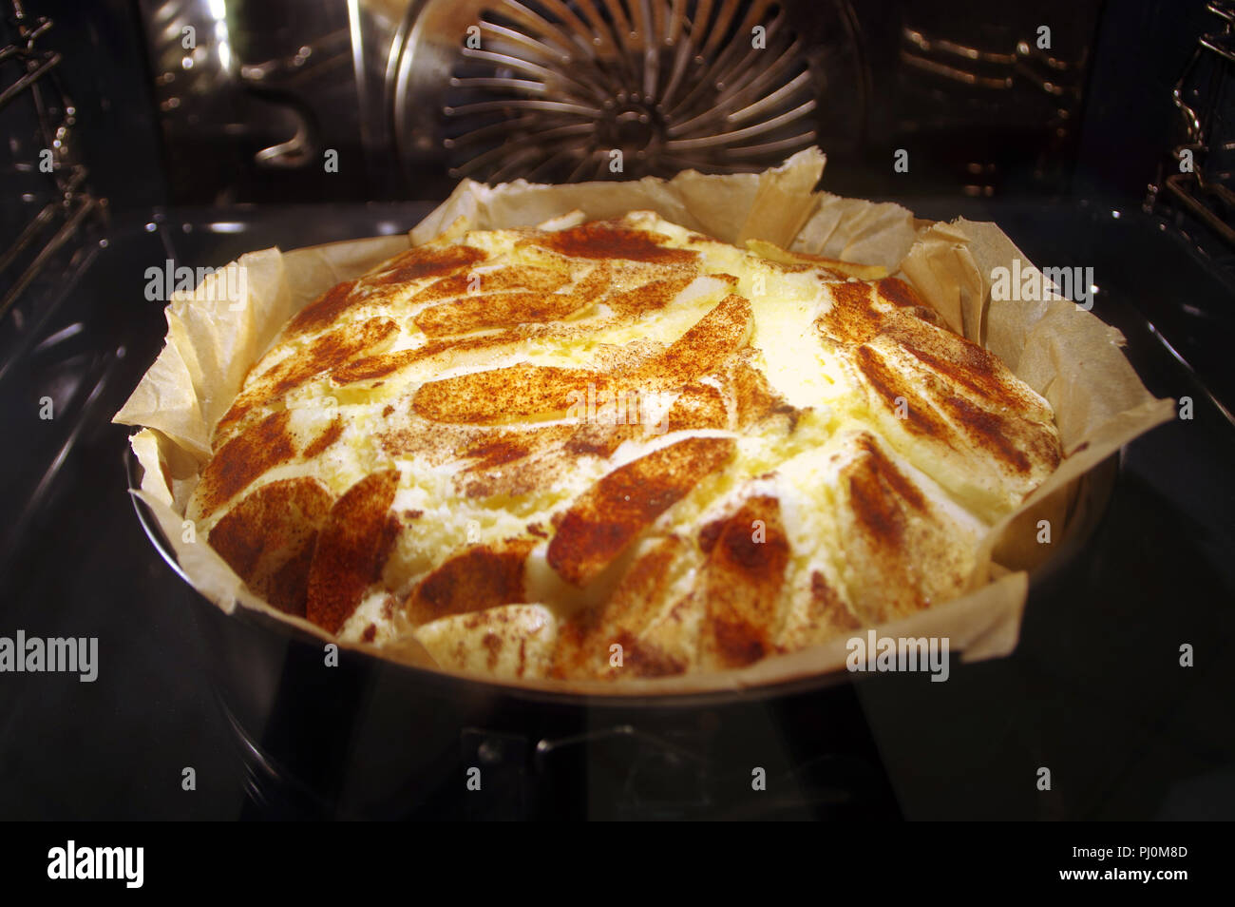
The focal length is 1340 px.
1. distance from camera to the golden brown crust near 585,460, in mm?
Depth: 362 mm.
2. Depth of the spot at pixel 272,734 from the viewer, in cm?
33.7 cm, roughly.
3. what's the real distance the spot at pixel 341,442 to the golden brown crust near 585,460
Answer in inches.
About 2.8 in apart.
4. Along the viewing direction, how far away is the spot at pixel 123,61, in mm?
Estimated at 477 mm.
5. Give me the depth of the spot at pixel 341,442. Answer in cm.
37.9 cm or so.
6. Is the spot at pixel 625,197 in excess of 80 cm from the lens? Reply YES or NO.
NO.
